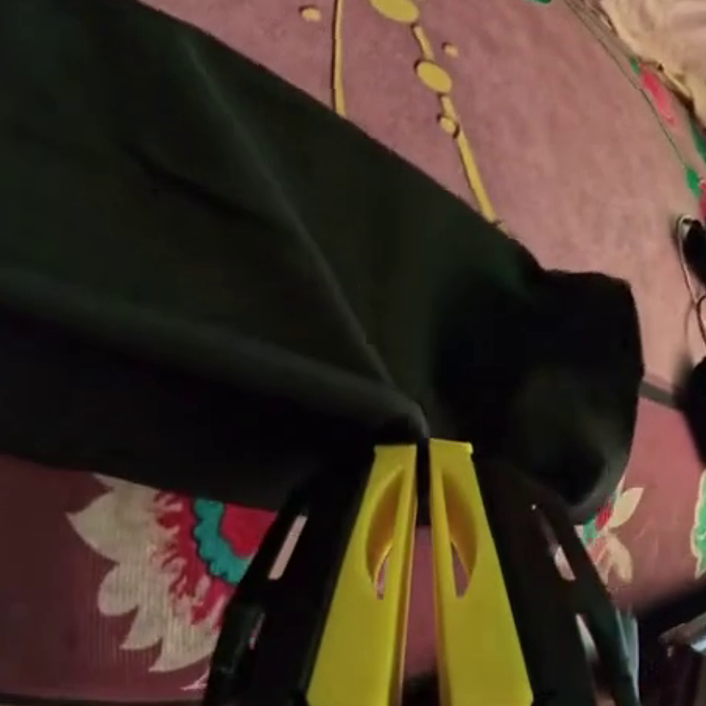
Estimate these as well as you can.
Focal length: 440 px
- distance the surface at column 641, row 181 to the surface at column 619, row 159: 4.5 cm
- camera range to the surface at column 658, row 680: 18.3 cm
- the surface at column 619, row 159 z distance from camera: 43.8 cm
- the surface at column 388, row 108 observed depth: 28.9 cm
- depth at the surface at column 641, row 181: 45.1 cm
